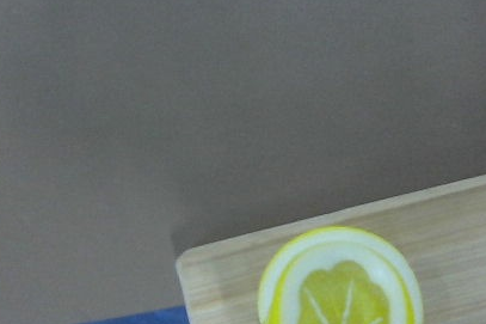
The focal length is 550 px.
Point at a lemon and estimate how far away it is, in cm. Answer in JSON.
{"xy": [342, 315], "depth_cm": 15.6}
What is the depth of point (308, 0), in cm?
23.2
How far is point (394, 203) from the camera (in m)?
0.21
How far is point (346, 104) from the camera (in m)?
0.23
